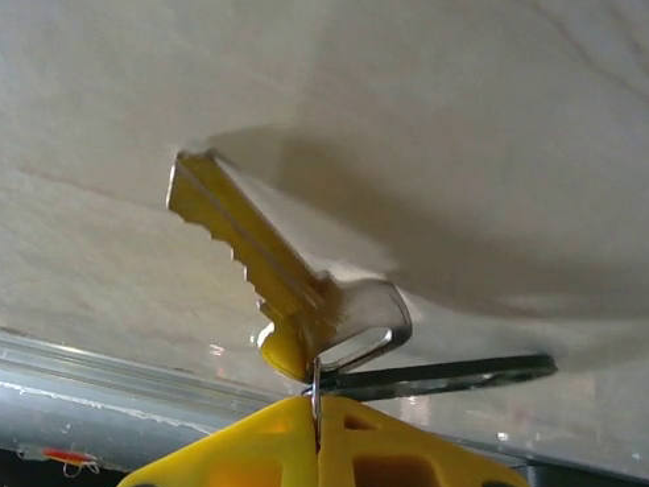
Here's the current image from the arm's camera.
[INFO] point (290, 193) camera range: 6.4 cm
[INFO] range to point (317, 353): 8.9 cm
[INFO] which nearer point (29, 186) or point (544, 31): point (544, 31)
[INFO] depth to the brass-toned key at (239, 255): 7.4 cm
